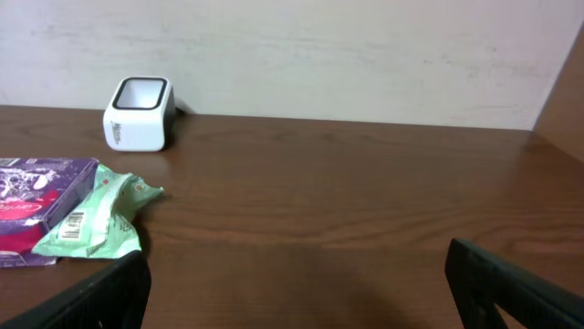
### Is the packet at (94,234) to the gripper's left or to its right?
left

### what's the side-to-side gap from the fingers to the box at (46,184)
Use millimeters. A rough figure will do.
244 mm left

### The packet at (94,234) — how far ahead of the fingertips along the approach axis, in millimeters? A rough figure will do.
around 144 mm

### how much further does the gripper need to advance to be level with the box
Use millimeters. A rough figure will do.
around 184 mm

